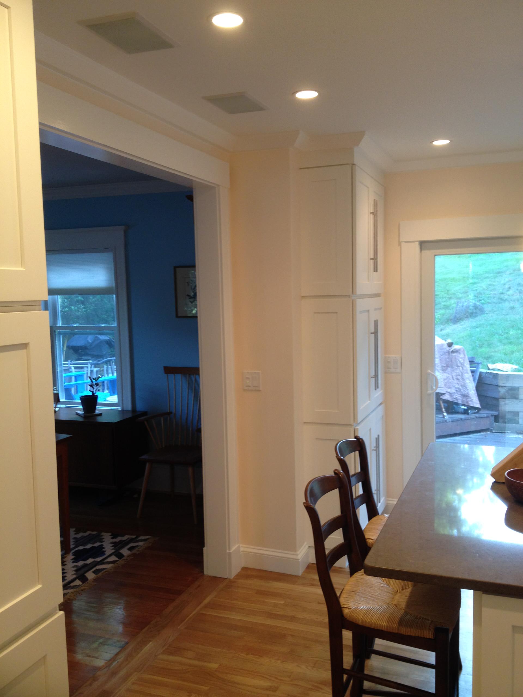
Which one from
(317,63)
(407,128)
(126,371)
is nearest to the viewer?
(317,63)

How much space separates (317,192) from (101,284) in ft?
8.35

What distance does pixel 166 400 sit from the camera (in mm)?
5172

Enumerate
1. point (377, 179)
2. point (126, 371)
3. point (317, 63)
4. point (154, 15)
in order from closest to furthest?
point (154, 15) < point (317, 63) < point (377, 179) < point (126, 371)

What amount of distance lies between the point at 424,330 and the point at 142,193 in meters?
2.58

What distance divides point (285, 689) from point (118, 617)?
108cm

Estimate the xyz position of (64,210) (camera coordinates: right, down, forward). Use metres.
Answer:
(-1.77, -1.24, 5.41)

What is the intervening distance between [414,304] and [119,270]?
251 cm

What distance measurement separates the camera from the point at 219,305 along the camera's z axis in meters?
3.41

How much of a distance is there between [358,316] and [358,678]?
2027mm

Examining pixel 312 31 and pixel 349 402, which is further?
pixel 349 402

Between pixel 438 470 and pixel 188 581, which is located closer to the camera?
pixel 438 470

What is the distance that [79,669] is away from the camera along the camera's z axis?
2.70m

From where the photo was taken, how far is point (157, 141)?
270 centimetres

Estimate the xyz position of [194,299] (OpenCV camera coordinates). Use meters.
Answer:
(-0.55, -0.40, 4.97)

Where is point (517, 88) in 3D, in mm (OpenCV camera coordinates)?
(1133, -1149, 2664)

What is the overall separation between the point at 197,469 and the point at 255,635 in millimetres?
2261

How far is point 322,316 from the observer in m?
3.58

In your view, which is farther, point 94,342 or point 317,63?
point 94,342

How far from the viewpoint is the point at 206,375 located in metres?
3.48

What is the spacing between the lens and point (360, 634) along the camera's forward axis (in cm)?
230

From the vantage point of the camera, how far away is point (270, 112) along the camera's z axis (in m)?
2.89

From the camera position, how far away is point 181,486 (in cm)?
511
